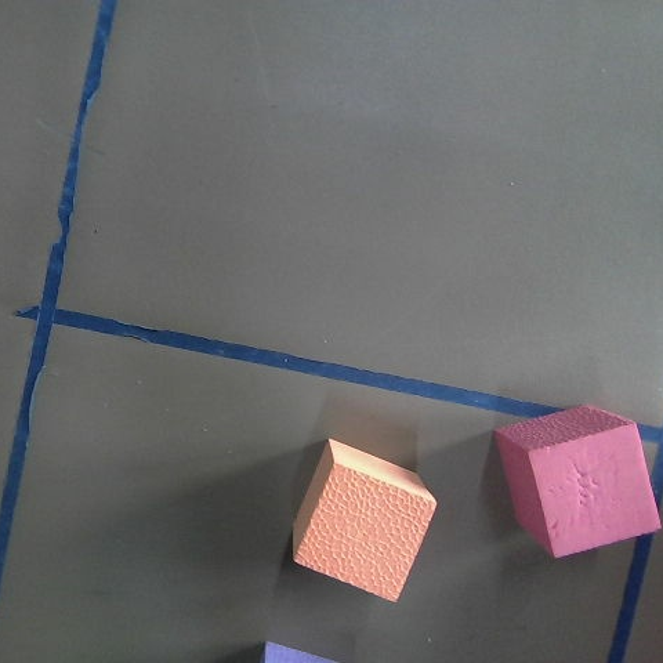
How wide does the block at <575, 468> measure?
Around 0.076 m

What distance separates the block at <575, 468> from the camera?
Around 0.343 m

